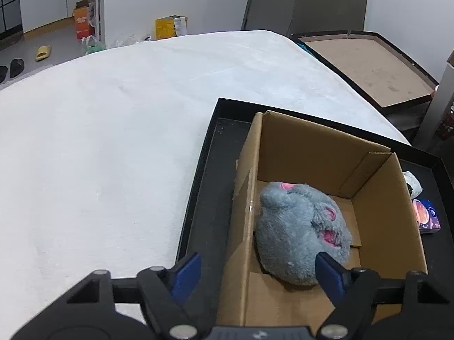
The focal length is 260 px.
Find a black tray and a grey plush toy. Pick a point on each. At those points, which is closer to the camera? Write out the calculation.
Black tray: pixel (209, 207), depth ≈ 26.4 cm
Grey plush toy: pixel (301, 223), depth ≈ 19.1 cm
Comparison: 19.1 < 26.4
Answer: grey plush toy
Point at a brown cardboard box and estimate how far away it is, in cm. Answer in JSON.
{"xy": [284, 148], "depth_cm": 24.7}
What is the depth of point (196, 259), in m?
0.124
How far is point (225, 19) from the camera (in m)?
1.302
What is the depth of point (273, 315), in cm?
20.1
